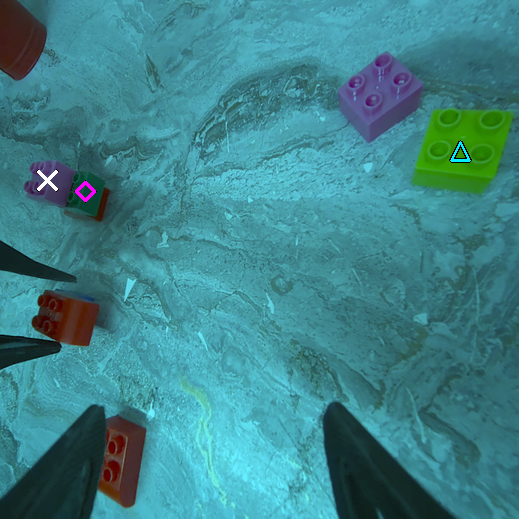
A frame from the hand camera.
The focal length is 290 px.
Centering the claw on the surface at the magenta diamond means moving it 11.7 cm left and 2.1 cm up.
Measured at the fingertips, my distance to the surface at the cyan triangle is 16.3 cm.
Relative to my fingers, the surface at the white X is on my left.
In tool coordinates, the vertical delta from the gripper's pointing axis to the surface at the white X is 3.2 cm up.
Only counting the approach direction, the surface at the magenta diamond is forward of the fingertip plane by 18.7 cm.
